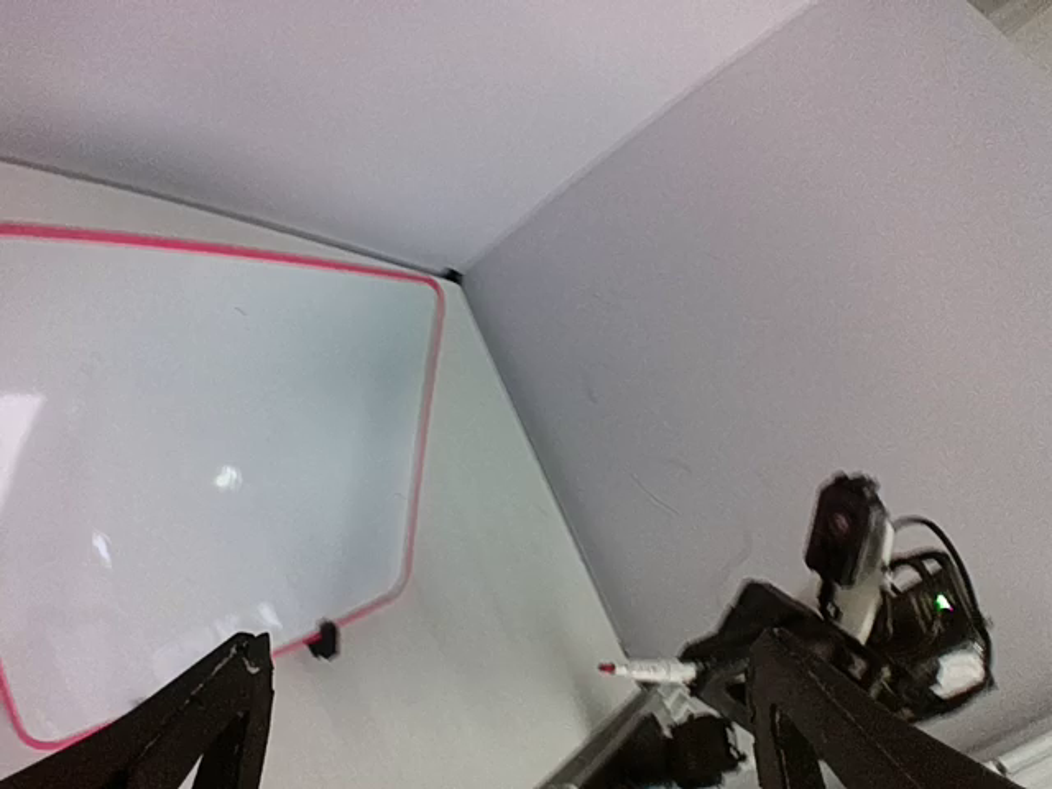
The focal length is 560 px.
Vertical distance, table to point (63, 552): 5 in
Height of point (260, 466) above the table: 5 in
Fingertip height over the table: 13 in
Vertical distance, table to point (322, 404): 6 in
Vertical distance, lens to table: 16 in
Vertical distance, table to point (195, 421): 6 in
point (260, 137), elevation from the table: 4 in
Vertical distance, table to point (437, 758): 0 in
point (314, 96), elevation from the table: 7 in
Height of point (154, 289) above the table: 8 in
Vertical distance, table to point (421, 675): 0 in
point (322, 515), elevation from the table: 4 in
